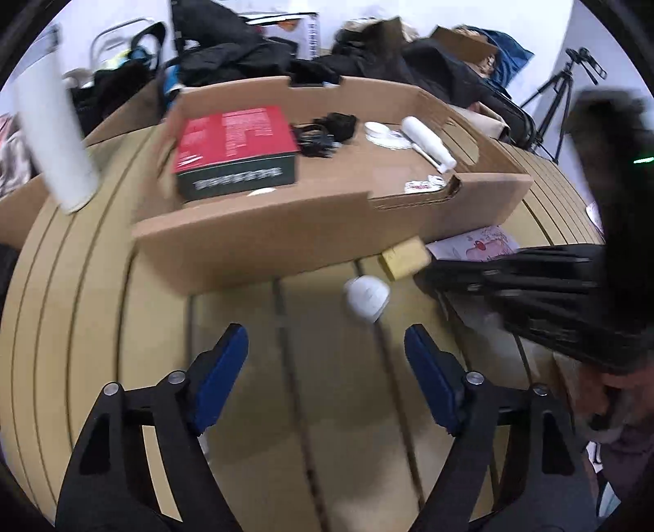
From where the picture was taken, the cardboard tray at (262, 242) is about 5.0 in away.
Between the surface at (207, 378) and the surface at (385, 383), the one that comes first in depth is the surface at (207, 378).
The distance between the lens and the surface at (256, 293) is 6.2 in.
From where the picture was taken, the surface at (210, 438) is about 4.1 in away.
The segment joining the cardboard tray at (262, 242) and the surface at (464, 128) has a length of 10.6 in.
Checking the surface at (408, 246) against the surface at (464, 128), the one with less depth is the surface at (408, 246).
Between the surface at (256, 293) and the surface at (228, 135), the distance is 5.6 in.
